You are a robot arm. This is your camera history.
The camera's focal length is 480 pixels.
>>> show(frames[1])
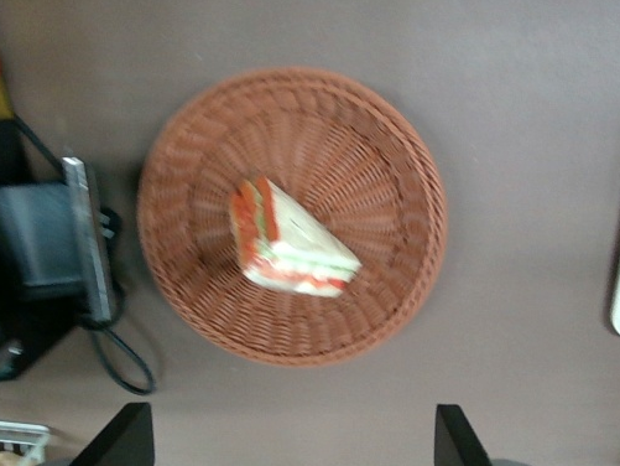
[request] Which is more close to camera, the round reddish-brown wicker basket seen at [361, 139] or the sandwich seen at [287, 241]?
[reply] It looks like the sandwich is nearer.
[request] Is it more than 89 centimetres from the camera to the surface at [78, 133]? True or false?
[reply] False
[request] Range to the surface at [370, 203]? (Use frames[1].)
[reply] 49.5 centimetres from the camera.
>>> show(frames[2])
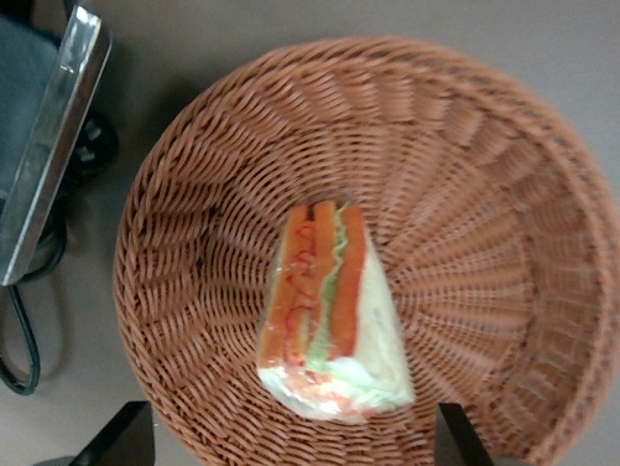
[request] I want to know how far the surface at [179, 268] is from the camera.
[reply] I'd estimate 31.8 centimetres.
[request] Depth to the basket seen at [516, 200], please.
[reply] Approximately 27.9 centimetres.
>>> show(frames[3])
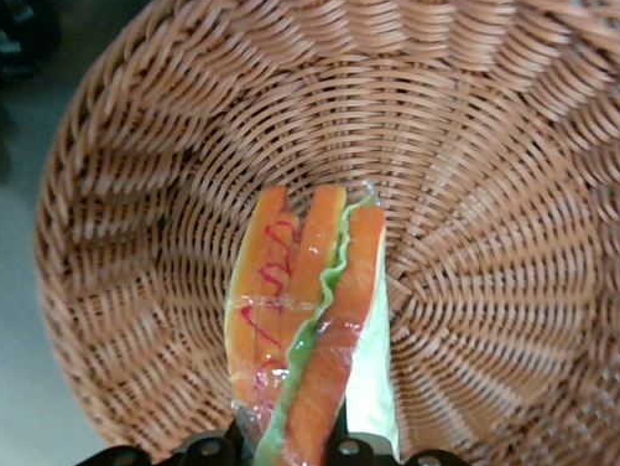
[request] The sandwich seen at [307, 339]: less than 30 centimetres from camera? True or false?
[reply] True
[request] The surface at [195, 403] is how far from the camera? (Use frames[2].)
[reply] Around 31.4 centimetres.
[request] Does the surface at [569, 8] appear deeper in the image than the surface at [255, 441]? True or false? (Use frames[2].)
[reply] False
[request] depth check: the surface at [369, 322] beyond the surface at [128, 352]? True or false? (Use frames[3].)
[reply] False
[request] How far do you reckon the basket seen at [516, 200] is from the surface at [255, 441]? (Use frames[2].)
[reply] I get 22.9 centimetres.
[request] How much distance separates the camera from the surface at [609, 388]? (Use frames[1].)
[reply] Roughly 54.7 centimetres from the viewpoint.
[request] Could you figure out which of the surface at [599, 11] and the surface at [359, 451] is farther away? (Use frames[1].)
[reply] The farther one is the surface at [359, 451].
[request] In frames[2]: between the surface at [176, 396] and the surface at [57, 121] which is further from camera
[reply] The more distant is the surface at [176, 396].
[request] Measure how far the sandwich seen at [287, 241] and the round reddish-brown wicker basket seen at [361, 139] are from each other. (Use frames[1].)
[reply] I'd say 14.4 centimetres.
